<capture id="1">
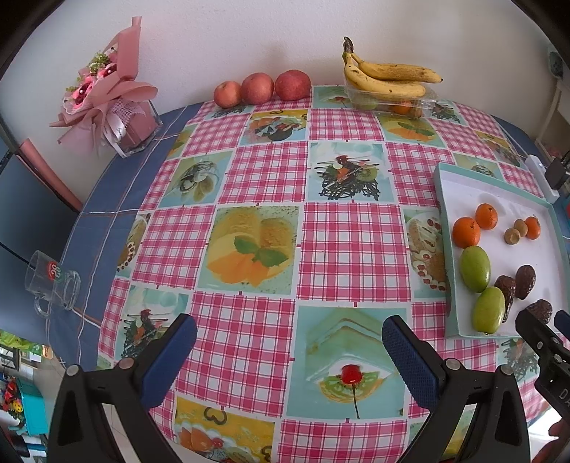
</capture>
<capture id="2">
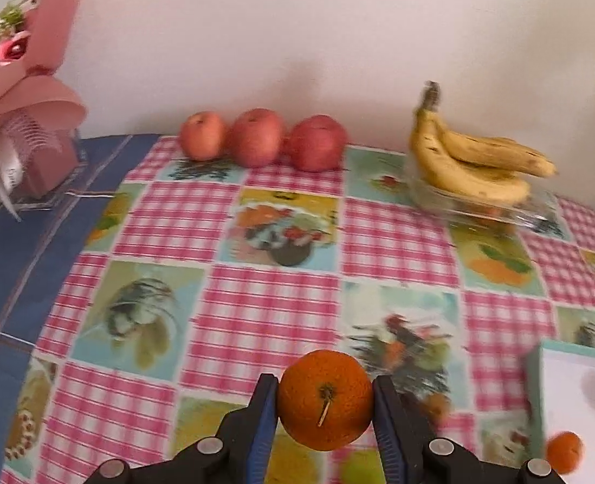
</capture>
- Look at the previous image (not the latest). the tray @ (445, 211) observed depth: 216 mm
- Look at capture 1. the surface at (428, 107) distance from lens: 310 mm
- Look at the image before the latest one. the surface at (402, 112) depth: 359 mm
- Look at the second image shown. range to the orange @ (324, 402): 100 mm
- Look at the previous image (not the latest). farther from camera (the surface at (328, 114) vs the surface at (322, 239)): The surface at (328, 114)
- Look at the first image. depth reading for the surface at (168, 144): 442 mm
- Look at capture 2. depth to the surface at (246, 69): 438 mm
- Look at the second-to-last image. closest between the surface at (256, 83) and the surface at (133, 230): The surface at (133, 230)
